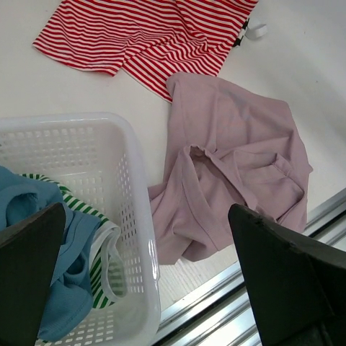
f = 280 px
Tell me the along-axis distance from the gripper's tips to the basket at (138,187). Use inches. It's 4.5 in.
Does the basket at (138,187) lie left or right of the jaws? From what I can see, left.
